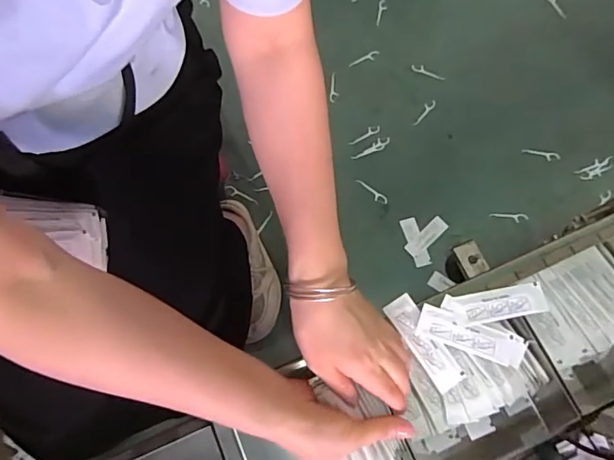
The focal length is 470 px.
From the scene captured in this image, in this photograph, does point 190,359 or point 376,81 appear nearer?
point 190,359

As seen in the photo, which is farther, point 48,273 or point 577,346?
point 577,346

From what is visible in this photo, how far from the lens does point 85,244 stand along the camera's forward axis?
0.438 m

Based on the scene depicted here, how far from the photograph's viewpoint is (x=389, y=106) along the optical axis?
96.9 centimetres

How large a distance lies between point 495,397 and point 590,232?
26.8cm

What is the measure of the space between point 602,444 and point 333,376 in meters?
0.483

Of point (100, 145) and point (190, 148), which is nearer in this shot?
point (100, 145)

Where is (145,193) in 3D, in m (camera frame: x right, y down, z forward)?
(-0.160, -0.037, 0.464)

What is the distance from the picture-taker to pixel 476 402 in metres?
0.426

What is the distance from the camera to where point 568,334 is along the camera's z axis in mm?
479

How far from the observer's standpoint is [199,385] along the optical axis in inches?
12.86

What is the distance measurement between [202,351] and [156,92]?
0.859ft

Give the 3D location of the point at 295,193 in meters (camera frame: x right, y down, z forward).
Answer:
(-0.010, -0.029, 0.375)

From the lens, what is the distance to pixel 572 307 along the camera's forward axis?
0.490 meters

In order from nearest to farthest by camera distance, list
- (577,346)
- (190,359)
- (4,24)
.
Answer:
1. (4,24)
2. (190,359)
3. (577,346)

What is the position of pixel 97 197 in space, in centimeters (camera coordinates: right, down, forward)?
(-21.0, -3.3, 46.8)

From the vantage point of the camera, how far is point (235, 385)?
0.342 m

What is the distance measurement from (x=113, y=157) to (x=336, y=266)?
0.244 metres

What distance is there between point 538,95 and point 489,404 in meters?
0.769

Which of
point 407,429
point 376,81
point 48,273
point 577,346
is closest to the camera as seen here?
point 48,273

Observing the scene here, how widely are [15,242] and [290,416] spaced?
0.224m

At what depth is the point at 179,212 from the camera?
0.484m

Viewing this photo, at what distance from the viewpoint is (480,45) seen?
103.0cm
